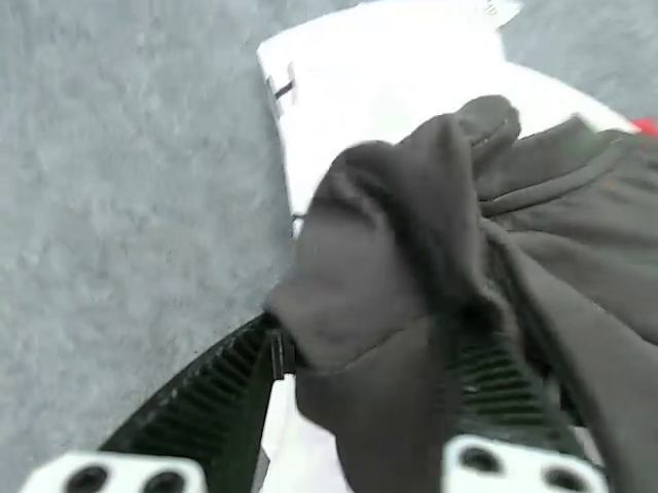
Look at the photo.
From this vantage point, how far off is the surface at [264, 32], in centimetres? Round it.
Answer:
Around 22 cm
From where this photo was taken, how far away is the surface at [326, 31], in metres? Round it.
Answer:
Around 0.21 m
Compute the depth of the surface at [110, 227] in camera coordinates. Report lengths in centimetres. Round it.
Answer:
Around 22 cm
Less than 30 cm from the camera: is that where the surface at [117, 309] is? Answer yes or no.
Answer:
Yes
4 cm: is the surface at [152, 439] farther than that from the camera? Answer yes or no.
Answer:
Yes
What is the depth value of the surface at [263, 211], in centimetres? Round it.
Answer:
Around 22 cm
